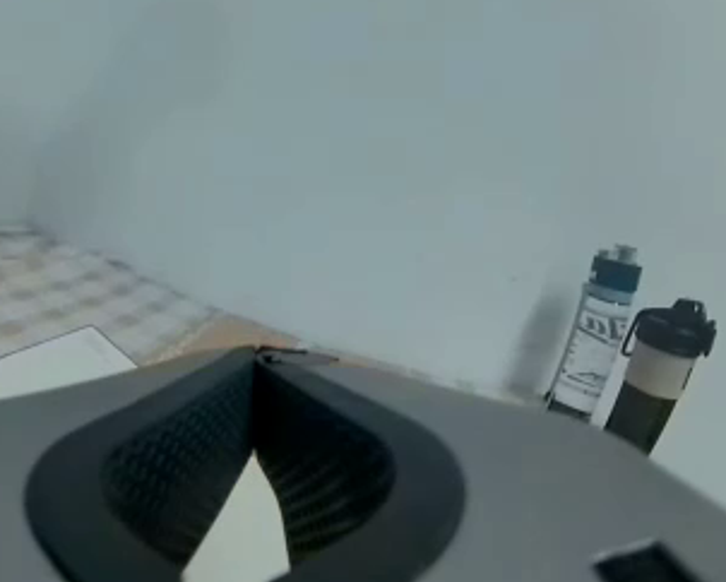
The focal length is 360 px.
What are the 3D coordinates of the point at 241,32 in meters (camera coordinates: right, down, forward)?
(-0.199, -0.456, 0.509)

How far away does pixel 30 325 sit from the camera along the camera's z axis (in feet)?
1.11

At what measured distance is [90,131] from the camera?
1.815ft

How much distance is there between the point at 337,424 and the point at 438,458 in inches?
0.88

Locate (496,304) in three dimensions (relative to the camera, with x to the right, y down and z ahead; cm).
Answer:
(21.2, 2.6, 60.8)

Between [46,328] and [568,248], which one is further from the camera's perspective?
[568,248]

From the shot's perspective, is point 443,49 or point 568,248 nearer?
point 443,49

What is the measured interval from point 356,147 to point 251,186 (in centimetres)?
19.0

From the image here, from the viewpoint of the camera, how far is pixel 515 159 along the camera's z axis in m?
0.56

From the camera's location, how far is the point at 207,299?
61.8 centimetres

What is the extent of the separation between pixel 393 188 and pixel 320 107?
0.18m

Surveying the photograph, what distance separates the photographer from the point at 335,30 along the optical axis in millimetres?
509

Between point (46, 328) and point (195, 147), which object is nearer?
point (46, 328)

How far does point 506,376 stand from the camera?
63.5 centimetres

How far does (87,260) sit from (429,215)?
62.7 centimetres

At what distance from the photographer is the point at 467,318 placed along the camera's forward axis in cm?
61.4

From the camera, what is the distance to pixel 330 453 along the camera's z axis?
0.267ft

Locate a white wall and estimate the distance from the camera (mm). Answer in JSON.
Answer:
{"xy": [494, 18], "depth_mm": 502}
